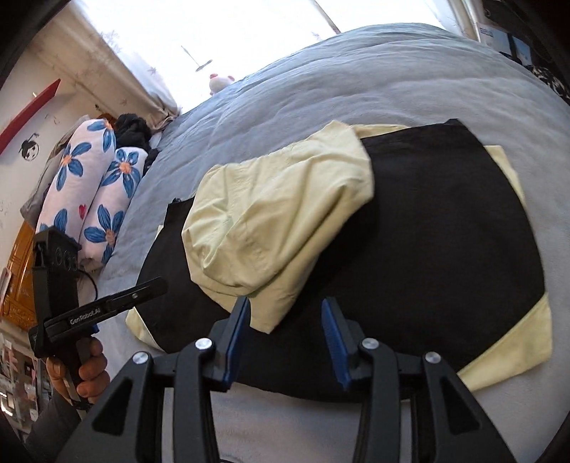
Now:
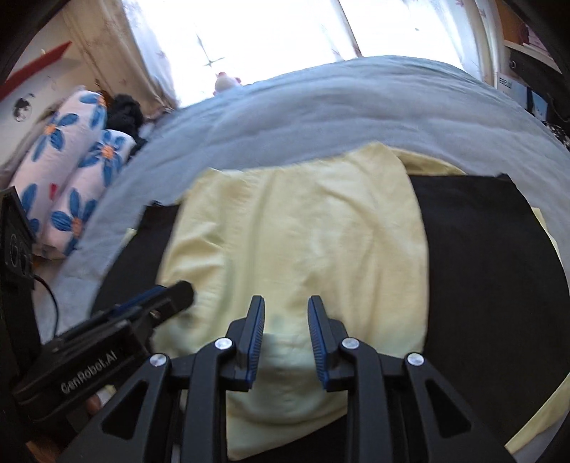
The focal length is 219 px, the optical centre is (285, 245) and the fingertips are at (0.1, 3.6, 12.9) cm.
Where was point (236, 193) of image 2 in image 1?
[231, 182]
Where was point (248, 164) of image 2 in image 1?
[243, 157]
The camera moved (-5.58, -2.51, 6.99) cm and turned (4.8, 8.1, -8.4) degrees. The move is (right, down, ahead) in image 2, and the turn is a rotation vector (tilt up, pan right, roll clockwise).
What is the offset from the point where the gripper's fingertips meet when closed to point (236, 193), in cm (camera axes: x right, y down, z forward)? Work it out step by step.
Match in image 1: (231, 182)
Lens distortion: small
Corrected for the turn = (231, 182) rotated by (-4.8, -8.1, 8.4) degrees = (207, 190)
Shift in x = 207 - 236 = -29 px
Pixels from centre = 207 - 285 = -78 px
Depth = (focal length · move right - pixels from centre · move ahead) / shift = (219 · (-5.58) - (-78) · 6.99) / (-29) = (-1222.02 - (-545.22)) / (-29) = -676.8 / (-29) = 23.3 cm
Right of the camera ≈ -5.5 cm
Down from the camera ≈ -5.7 cm
From the fingertips = (right, down, depth) - fingertips = (-5.5, -5.7, 23.3) - (0.1, 3.6, 12.9) = (-5.6, -9.3, 10.4) cm
If I closed now, would that point be between the fingertips? no
